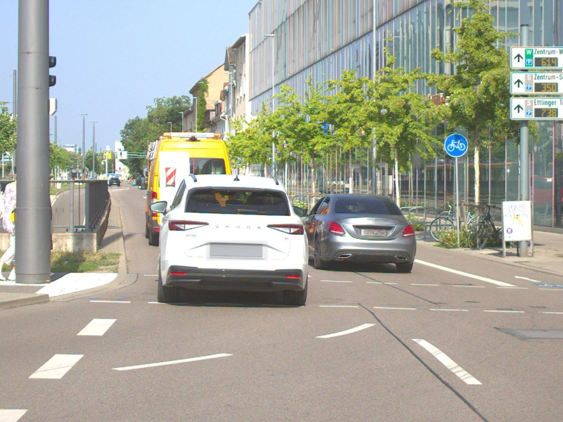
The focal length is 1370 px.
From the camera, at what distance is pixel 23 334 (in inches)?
545

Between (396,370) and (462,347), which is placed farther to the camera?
(462,347)

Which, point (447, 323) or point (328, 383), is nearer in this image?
point (328, 383)

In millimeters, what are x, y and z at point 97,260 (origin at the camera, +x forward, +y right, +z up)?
(23966, -3208, -863)

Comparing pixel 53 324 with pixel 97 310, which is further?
pixel 97 310

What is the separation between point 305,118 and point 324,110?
110 centimetres

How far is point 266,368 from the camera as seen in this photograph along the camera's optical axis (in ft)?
38.8

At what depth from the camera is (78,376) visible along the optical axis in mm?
11092

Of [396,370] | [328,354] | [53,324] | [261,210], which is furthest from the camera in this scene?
[261,210]

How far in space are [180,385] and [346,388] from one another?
1295mm

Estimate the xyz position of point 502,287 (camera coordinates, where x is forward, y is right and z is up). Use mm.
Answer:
(22866, 3667, -1270)

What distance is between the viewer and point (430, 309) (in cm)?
1773

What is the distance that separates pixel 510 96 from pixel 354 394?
25.2m

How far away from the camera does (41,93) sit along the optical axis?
18.9 m

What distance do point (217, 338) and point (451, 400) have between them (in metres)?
4.10

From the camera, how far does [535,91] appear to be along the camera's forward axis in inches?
1205

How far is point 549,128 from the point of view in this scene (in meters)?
35.8

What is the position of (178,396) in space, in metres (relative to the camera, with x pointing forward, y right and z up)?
(10.21, -0.76, -1.37)

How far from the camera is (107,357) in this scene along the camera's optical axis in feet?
40.8

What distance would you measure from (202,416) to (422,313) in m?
8.03

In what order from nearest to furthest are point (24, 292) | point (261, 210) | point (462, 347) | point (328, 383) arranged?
point (328, 383) < point (462, 347) < point (261, 210) < point (24, 292)

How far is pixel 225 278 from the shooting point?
15650 mm

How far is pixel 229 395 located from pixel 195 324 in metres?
4.97
